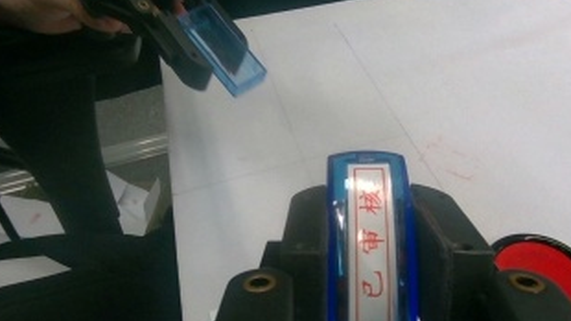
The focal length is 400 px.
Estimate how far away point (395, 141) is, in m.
0.34
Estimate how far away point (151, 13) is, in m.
0.20
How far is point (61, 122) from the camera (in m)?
0.37
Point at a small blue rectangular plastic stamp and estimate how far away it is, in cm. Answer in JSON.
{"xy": [372, 264], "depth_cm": 9.0}
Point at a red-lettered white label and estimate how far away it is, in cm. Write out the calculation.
Position in the image: (369, 192)
Edges: (349, 250), (395, 249)
Apparent size = sqrt((395 - 349)^2 + (250 - 249)^2) = 46 px
Physical size ≈ 1.0 cm
Depth = focal length * physical size / apparent size = 400 * 1.0 / 46 = 8.7 cm
